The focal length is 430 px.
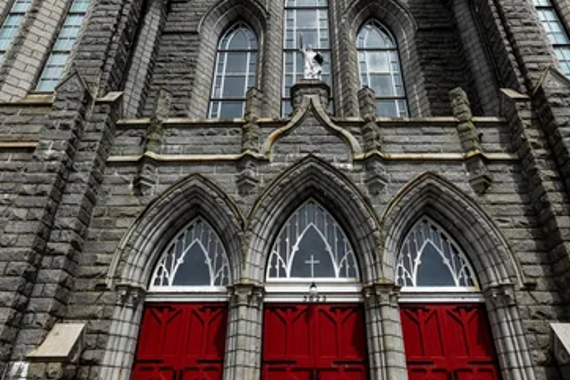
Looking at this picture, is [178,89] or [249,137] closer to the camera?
[249,137]

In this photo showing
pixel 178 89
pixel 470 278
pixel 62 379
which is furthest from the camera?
pixel 178 89

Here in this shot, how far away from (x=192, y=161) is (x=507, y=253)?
5703 millimetres

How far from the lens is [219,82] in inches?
454

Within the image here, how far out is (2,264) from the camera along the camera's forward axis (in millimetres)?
6761

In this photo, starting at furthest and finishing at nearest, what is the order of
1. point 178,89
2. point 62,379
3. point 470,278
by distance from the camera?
point 178,89 > point 470,278 > point 62,379

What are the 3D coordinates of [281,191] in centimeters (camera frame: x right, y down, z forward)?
(-6, 1, 782)

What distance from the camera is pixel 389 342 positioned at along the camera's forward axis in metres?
6.85

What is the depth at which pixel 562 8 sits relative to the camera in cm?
957

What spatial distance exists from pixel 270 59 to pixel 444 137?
5.13 metres

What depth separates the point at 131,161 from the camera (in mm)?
8212

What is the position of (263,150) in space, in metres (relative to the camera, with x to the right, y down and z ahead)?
(-0.40, -0.76, 8.16)

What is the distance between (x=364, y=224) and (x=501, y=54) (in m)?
5.05

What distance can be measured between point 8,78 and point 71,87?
1962mm

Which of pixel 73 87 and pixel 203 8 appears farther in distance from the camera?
pixel 203 8

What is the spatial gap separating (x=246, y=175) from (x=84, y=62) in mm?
4364

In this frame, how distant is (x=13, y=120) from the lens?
27.8 ft

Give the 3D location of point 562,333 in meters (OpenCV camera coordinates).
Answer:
(4.02, 2.05, 6.38)

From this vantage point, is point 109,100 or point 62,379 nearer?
point 62,379

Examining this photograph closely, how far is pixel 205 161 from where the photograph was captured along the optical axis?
8128 millimetres

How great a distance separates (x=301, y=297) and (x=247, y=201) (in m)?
1.88

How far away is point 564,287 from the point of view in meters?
6.84

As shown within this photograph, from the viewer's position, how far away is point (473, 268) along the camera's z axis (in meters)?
7.59
